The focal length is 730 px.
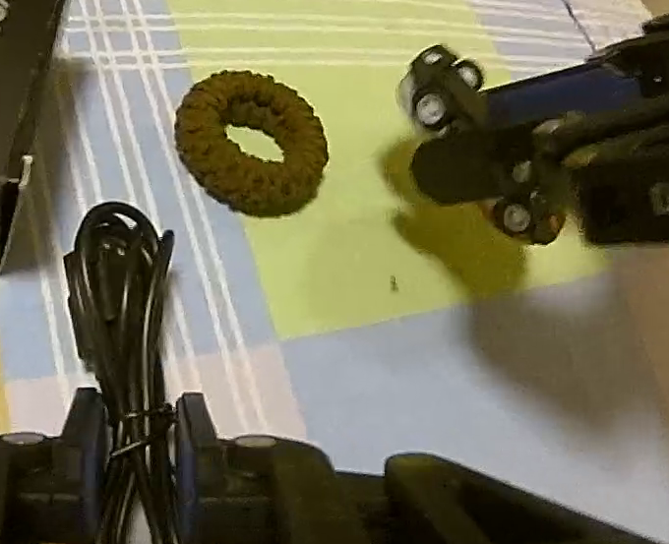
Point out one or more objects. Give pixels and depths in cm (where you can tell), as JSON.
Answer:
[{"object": "bundled black cable", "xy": [129, 345]}, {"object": "toy car", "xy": [441, 90], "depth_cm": 20.3}, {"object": "brown knitted hair ring", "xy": [252, 146]}]

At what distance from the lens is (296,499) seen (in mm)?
90

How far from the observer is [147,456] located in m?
0.155

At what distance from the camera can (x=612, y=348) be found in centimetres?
25.7

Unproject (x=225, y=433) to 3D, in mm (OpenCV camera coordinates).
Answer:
(-27, 41, 182)

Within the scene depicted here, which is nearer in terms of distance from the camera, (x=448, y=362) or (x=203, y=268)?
(x=203, y=268)

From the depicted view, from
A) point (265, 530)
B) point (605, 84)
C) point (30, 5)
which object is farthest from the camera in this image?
point (605, 84)

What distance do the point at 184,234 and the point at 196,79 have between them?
0.061 meters

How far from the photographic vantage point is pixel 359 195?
0.780ft

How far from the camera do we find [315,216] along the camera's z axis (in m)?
0.226

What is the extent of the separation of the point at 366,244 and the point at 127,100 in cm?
8.7

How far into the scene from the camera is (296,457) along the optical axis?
104 mm

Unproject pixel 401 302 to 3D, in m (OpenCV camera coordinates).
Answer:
(0.021, 0.009, 0.225)

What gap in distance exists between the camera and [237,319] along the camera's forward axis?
199mm

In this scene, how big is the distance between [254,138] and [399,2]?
0.372ft

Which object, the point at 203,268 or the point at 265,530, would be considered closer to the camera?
the point at 265,530

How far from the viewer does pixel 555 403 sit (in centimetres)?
23.4

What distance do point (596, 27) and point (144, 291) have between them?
0.301 meters
